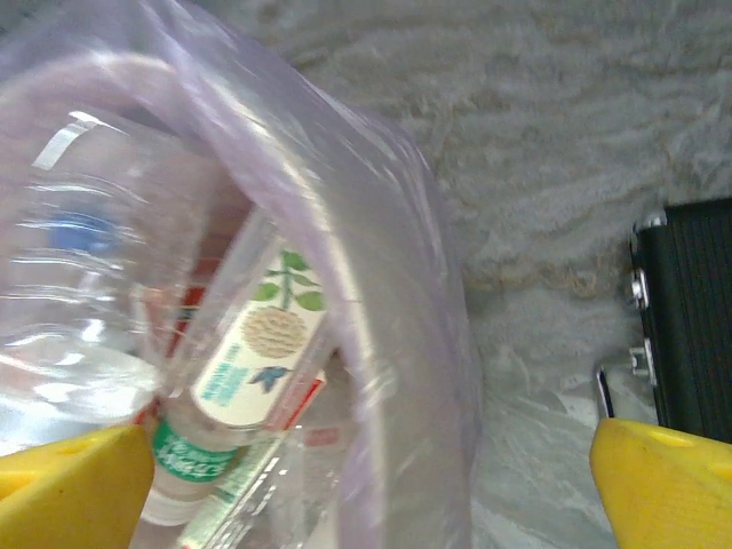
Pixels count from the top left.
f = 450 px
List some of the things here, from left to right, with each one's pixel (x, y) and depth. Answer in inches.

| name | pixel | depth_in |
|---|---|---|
| clear plastic bottle | [110, 213] | 6.7 |
| clear plastic bottle | [253, 350] | 6.9 |
| black case | [682, 255] | 10.9 |

